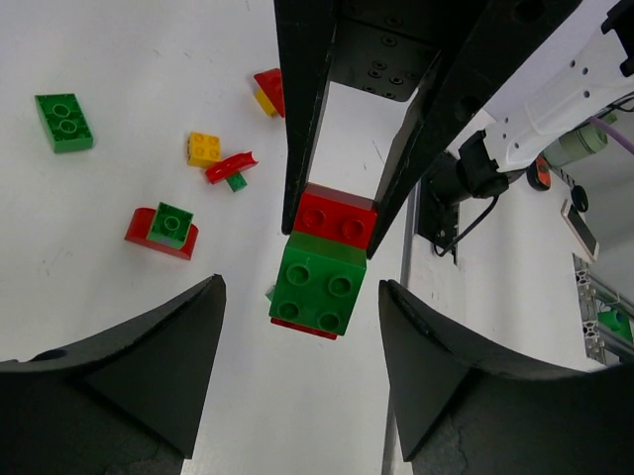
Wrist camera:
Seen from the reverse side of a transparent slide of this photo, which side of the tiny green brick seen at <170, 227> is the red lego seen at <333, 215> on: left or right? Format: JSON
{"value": "left"}
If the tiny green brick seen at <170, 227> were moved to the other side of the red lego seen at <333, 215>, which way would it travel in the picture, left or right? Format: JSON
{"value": "right"}
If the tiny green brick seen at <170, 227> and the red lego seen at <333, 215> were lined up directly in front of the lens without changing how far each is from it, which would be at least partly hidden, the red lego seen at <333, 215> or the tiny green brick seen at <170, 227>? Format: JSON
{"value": "the tiny green brick"}
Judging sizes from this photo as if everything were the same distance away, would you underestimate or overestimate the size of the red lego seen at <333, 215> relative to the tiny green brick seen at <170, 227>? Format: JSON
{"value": "overestimate"}
